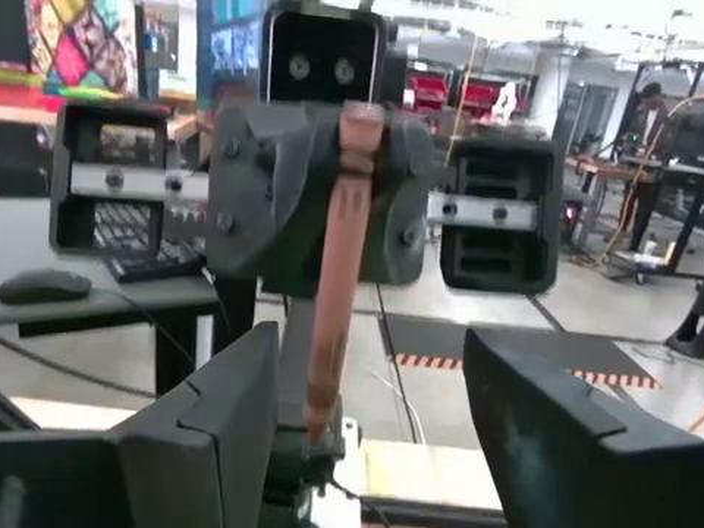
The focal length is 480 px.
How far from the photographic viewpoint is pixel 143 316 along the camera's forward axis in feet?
2.35

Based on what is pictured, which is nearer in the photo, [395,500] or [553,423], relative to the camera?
[553,423]

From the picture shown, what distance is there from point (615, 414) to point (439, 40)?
17.433ft

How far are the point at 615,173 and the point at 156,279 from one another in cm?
410.4

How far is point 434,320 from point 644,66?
3.47 m

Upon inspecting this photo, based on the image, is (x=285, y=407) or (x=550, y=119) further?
(x=550, y=119)

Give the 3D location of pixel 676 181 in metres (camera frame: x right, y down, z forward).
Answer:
(2.474, -0.633, 3.718)

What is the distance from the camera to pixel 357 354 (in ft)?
7.70

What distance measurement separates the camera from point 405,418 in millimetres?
1955

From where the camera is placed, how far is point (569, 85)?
470.1 centimetres

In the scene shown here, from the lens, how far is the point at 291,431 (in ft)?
1.37

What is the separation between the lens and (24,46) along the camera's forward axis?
9.287ft

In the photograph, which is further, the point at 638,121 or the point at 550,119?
the point at 550,119

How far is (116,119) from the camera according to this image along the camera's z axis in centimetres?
17.1

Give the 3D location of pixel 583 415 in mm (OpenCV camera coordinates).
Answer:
(31, 21, 66)

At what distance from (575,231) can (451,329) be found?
2.36 meters

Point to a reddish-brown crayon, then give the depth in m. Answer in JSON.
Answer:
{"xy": [339, 279], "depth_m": 0.117}

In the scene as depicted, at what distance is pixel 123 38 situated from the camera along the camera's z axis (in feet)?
10.92
